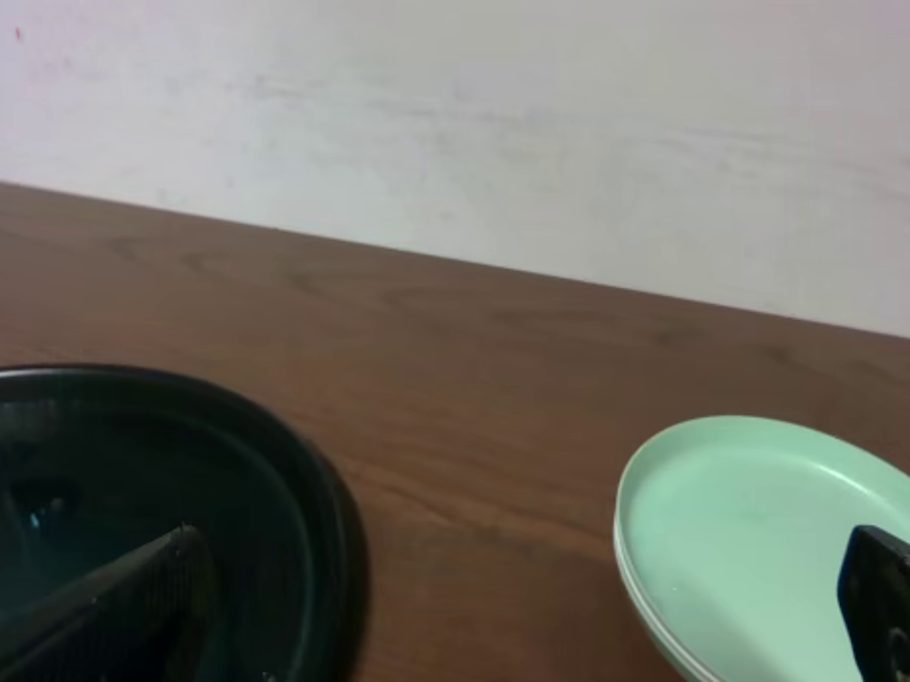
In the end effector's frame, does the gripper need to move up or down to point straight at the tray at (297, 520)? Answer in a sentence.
It's down.
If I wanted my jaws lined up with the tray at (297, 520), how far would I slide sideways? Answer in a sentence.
It comes to 11.0 centimeters to the left.
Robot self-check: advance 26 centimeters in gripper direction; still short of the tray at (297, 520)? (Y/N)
N.
